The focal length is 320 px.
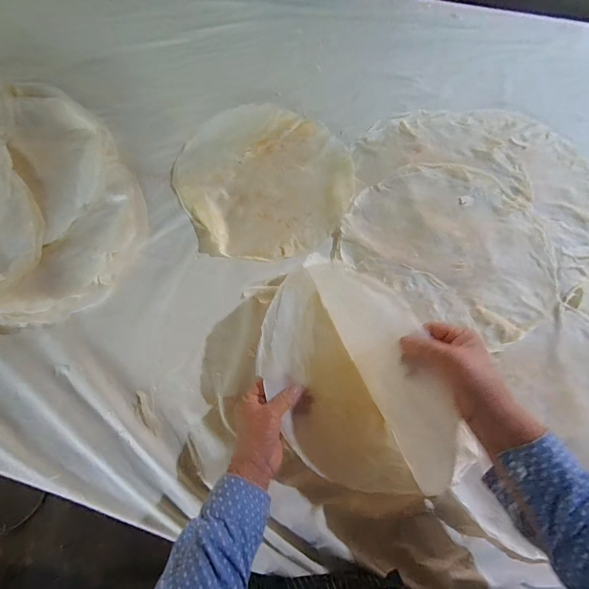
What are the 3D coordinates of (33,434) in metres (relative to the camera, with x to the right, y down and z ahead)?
(-0.374, 0.201, 0.455)

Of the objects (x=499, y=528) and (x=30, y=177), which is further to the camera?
(x=30, y=177)

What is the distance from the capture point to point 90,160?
0.589m

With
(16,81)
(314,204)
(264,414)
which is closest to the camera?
(264,414)

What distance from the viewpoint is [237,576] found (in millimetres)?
304

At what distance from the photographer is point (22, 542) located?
103.3 centimetres

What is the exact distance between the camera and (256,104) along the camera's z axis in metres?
0.666

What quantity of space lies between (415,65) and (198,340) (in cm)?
74.2

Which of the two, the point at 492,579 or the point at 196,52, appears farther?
the point at 196,52

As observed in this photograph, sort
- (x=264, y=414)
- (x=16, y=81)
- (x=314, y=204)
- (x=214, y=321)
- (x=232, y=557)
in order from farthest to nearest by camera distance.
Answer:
(x=16, y=81) > (x=314, y=204) > (x=214, y=321) > (x=264, y=414) > (x=232, y=557)

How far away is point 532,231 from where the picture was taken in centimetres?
53.4

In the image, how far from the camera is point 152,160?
61.8 centimetres

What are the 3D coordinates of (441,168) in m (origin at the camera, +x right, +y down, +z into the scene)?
(0.272, -0.233, 0.588)

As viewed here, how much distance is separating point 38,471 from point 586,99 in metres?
1.151

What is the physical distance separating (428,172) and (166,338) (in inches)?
21.54

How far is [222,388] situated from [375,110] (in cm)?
62.1

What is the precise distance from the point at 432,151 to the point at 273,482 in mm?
630

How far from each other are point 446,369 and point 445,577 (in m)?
0.273

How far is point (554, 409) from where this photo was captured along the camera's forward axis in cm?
45.9

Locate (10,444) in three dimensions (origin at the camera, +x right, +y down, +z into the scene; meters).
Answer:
(-0.403, 0.213, 0.450)

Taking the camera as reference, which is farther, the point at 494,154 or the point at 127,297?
the point at 494,154

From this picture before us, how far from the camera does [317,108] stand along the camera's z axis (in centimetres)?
66.5

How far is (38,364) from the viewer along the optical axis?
1.617 feet
